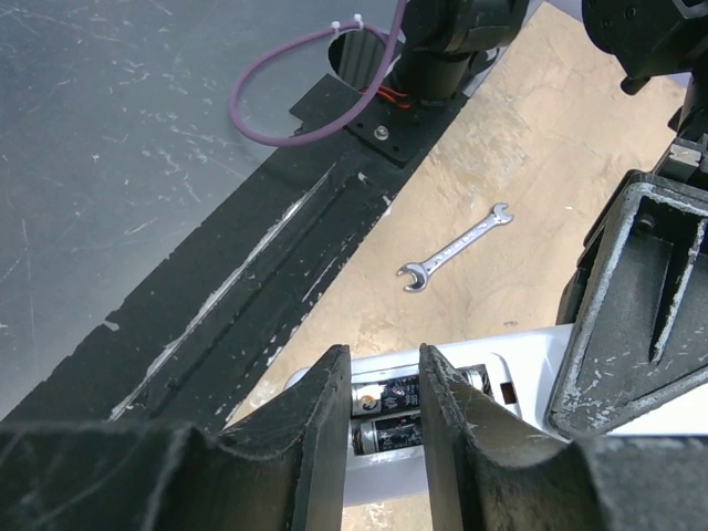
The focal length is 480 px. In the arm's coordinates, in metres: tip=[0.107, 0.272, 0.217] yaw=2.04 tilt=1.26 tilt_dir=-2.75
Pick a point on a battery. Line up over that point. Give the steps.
Battery: at (385, 434)
Spot straight below the gripper: (383, 360)
Gap right in the image ≈ 0.001 m
Gap up in the image ≈ -0.022 m
Image right, in the arm's axes = (cos(yaw), sin(yaw)) = (cos(2.04), sin(2.04)) = (-0.452, 0.892)
Image up, in the arm's axes = (-sin(yaw), cos(yaw)) = (-0.892, -0.452)
Move = gap right × image right + gap up × image up = 0.001 × (-0.452, 0.892) + (-0.022) × (-0.892, -0.452) = (0.019, 0.011) m
Target = tip + move = (0.107, 0.272) + (0.019, 0.011) = (0.126, 0.283) m
Length of the move = √(0.019² + 0.011²) = 0.022 m
Already lined up (within 0.02 m)? 0.022 ≥ 0.02, so no
